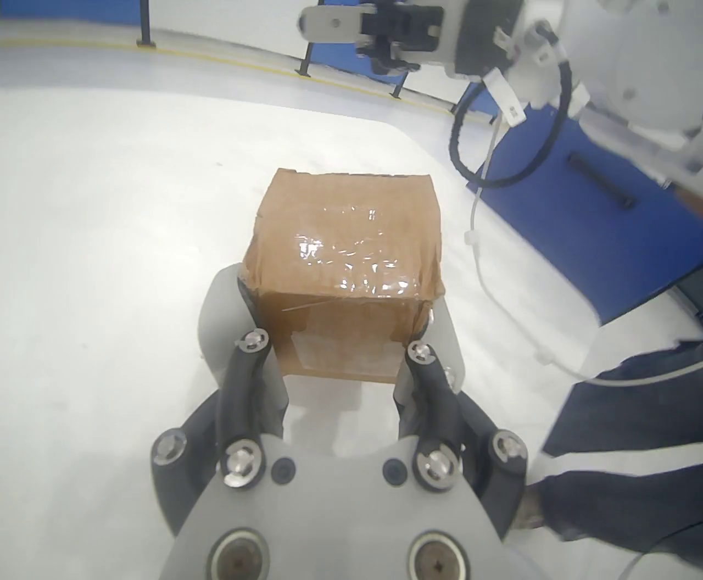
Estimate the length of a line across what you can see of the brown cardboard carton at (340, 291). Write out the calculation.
Real span ≈ 9.6 cm
Edges: (337, 377), (346, 174)
Apparent span = sqrt((346 - 337)^2 + (377 - 174)^2) = 203 px
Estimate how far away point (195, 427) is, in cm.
7.1
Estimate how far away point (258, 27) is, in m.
2.272
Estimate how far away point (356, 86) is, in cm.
320.6
